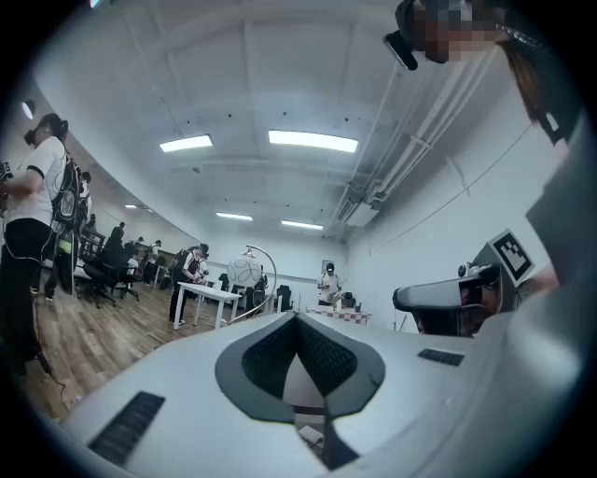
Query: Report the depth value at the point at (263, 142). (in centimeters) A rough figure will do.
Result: 246 centimeters
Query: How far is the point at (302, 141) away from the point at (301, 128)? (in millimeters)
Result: 863 millimeters
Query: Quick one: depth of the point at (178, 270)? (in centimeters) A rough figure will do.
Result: 200 centimeters
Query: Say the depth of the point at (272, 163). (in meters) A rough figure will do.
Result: 2.79 meters
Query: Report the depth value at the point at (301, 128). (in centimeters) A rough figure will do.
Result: 215 centimeters
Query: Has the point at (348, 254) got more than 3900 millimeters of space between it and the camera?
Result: yes
